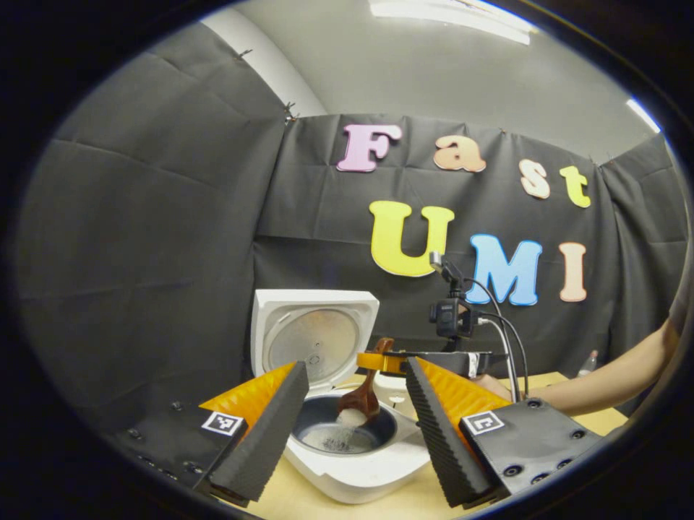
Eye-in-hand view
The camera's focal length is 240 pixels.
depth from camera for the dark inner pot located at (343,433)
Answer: about 38.1 cm
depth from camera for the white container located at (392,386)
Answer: about 50.2 cm
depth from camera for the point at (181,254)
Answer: about 64.6 cm
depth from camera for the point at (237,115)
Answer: about 74.5 cm
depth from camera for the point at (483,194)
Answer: about 86.0 cm
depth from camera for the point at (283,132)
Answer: about 108.8 cm
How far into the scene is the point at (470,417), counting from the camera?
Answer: about 6.2 cm
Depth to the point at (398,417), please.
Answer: about 36.5 cm
